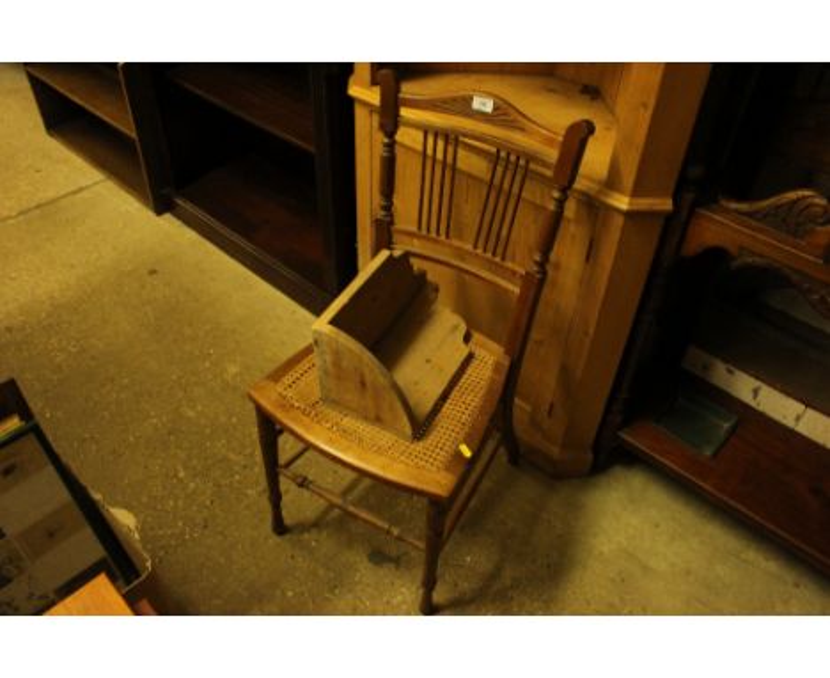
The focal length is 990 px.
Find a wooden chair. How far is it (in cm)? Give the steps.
Pixel: (463, 252)
Opposite edges: (373, 524), (506, 103)
Apparent span = sqrt((506 - 373)^2 + (524 - 103)^2) = 442 px
Real span: about 73.3 cm
Depth = focal length * real span / apparent span = 990 * 73.3 / 442 = 164.2 cm
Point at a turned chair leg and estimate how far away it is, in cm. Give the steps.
Pixel: (272, 467)
Opposite edges: (261, 410), (279, 533)
Apparent span = sqrt((279 - 261)^2 + (533 - 410)^2) = 124 px
Real span: about 21.6 cm
Depth = focal length * real span / apparent span = 990 * 21.6 / 124 = 172.5 cm
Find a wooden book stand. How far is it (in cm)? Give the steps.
Pixel: (389, 346)
Opposite edges: (387, 430), (391, 252)
Apparent span = sqrt((391 - 387)^2 + (430 - 252)^2) = 178 px
Real span: about 29.7 cm
Depth = focal length * real span / apparent span = 990 * 29.7 / 178 = 165.2 cm
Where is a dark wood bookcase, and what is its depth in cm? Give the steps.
Pixel: (226, 157)
Opposite edges: (27, 64), (353, 217)
Apparent span = sqrt((353 - 27)^2 + (217 - 64)^2) = 360 px
Real span: about 93.9 cm
Depth = focal length * real span / apparent span = 990 * 93.9 / 360 = 258.2 cm
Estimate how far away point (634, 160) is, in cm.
152.3
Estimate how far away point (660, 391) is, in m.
2.001
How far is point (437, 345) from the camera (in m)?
1.726
